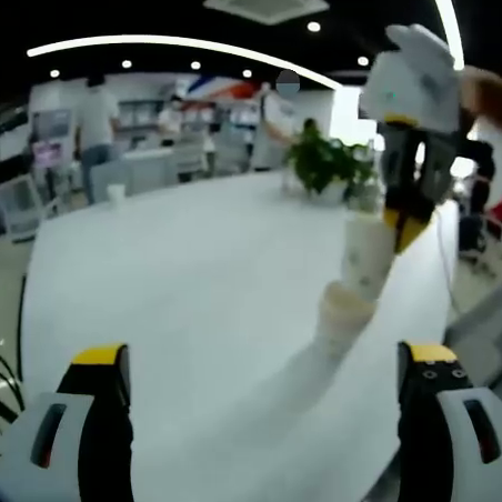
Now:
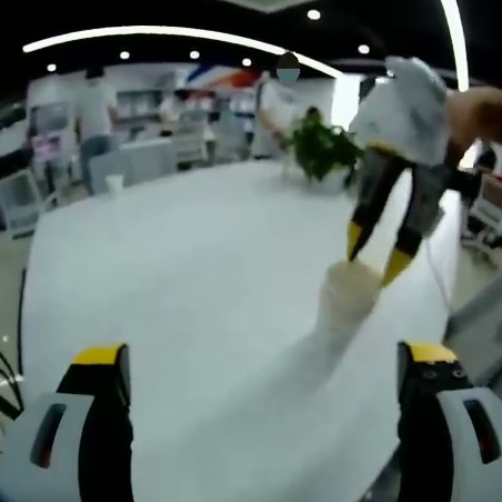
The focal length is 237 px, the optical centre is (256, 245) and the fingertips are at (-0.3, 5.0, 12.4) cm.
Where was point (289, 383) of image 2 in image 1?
[289, 391]
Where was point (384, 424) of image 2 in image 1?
[385, 428]
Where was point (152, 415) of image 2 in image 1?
[153, 419]
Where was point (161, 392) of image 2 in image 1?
[161, 397]
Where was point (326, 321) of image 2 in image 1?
[325, 334]
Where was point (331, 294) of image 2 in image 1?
[330, 308]
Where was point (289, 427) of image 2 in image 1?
[289, 433]
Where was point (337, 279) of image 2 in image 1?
[335, 292]
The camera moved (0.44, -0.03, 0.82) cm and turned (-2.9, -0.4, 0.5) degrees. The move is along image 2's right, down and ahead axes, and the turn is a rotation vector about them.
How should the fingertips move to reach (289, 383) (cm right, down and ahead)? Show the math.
In image 1: (289, 391)
Lens distortion: too large to triangulate
Depth ~ 25.7 cm
Right of the camera ~ 4.1 cm
Down from the camera ~ 17.2 cm
From the fingertips = (right, down, depth) - fingertips = (4.1, 17.2, 25.7) - (-0.3, 5.0, 12.4) = (4.4, 12.2, 13.3) cm
Between the fingers? no
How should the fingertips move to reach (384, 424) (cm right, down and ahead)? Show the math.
In image 1: (385, 428)
Lens distortion: too large to triangulate
Depth ~ 19.1 cm
Right of the camera ~ 15.4 cm
Down from the camera ~ 21.6 cm
From the fingertips = (right, down, depth) - fingertips = (15.4, 21.6, 19.1) - (-0.3, 5.0, 12.4) = (15.7, 16.6, 6.7) cm
Between the fingers? no
